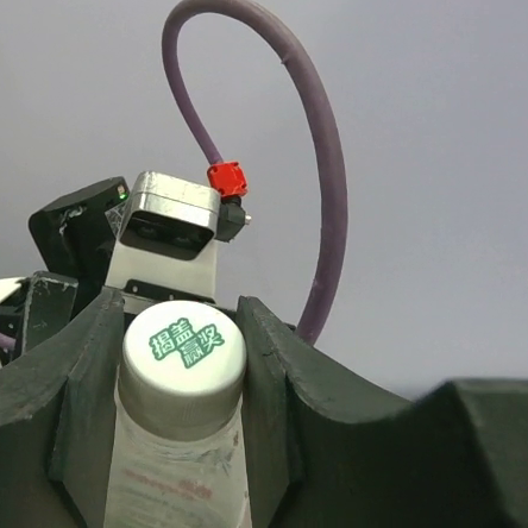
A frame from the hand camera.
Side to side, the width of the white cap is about 27 mm.
